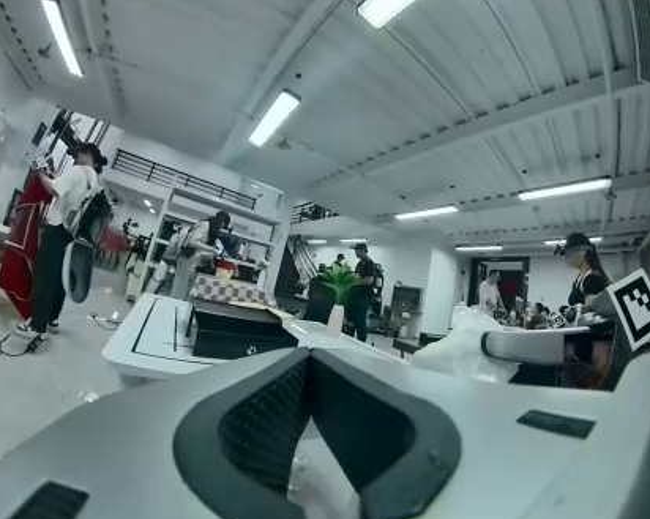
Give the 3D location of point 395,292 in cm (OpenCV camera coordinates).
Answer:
(161.9, 78.6, 546.2)

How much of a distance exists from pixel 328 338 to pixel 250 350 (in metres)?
0.441

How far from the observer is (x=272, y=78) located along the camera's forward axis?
5.946 feet

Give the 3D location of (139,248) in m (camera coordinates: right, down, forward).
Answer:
(-3.436, -0.110, 3.755)

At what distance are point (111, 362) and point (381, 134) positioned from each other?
318.1cm

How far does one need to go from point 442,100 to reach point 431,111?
200mm

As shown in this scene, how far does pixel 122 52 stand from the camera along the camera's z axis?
156.8cm

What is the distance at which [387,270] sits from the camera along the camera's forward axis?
551.5cm

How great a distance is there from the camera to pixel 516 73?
1347 mm

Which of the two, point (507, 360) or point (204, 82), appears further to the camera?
point (204, 82)

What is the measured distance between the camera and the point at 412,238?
527.9 cm

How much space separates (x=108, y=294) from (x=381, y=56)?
4.540m

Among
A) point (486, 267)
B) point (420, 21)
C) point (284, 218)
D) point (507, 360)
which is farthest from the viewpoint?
point (486, 267)

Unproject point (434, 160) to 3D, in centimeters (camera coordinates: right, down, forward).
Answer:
(156.9, -136.9, 302.2)

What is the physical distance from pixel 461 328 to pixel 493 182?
4046 mm

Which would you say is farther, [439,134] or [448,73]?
[439,134]

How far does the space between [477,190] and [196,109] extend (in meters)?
4.565

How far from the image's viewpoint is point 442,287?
5131mm

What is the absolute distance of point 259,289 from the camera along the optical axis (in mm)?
2481

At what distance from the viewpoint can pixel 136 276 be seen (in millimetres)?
2939

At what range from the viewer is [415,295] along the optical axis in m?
5.176

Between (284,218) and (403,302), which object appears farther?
(403,302)

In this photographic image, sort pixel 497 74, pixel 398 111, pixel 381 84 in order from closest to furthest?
pixel 497 74 < pixel 381 84 < pixel 398 111
